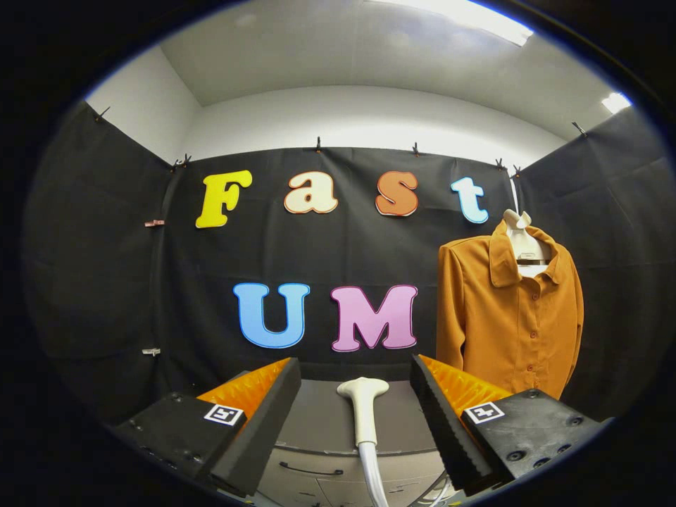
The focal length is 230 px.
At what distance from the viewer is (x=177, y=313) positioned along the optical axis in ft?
2.949

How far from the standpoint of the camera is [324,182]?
1.031 meters

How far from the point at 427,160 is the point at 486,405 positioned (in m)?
1.259

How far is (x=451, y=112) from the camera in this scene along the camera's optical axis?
3.902 feet

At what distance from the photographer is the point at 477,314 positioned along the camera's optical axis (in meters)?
0.374

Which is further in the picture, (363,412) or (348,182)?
(348,182)

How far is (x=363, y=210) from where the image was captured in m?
1.001

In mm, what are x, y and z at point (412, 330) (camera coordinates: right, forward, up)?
(310, 886, -373)

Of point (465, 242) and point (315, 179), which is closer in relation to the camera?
point (465, 242)

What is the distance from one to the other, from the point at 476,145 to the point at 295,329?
1.586 metres

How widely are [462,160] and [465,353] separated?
3.942ft

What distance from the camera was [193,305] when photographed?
910mm

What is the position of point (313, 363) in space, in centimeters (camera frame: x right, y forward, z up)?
(-11.0, 86.0, -52.5)

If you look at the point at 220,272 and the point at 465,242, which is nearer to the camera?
the point at 465,242

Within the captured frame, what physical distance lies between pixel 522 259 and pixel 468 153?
42.46 inches

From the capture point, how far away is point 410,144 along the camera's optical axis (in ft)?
3.655

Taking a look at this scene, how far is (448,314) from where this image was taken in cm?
39.6
